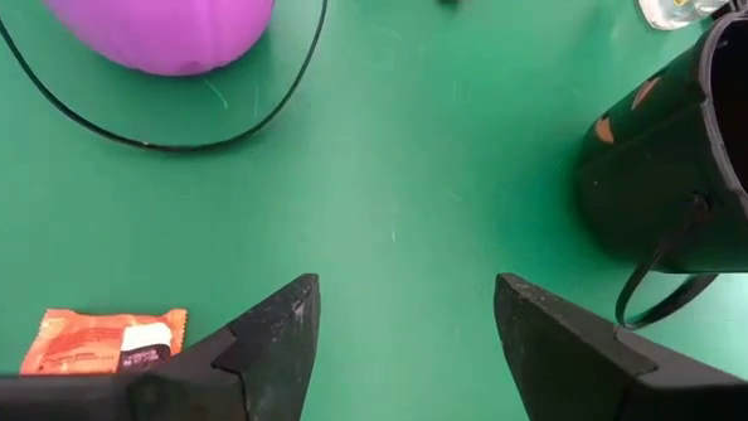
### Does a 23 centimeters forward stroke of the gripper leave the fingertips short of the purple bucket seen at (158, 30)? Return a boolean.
False

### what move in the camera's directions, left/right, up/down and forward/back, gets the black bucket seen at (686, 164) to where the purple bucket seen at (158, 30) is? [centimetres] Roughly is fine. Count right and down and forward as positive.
[-31, -7, -1]

